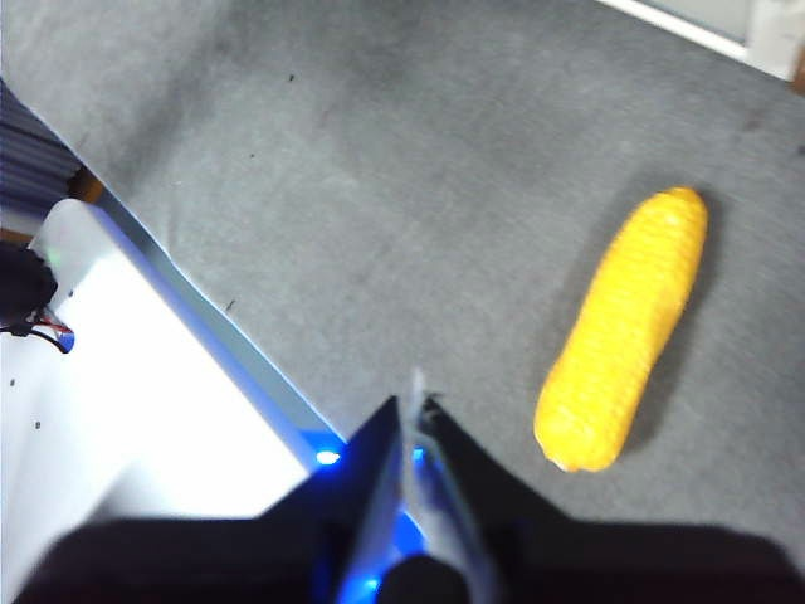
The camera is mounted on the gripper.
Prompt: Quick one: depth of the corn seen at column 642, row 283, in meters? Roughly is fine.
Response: About 0.25 m from the camera.

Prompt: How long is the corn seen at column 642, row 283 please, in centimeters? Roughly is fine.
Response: Around 14 cm, longest side.

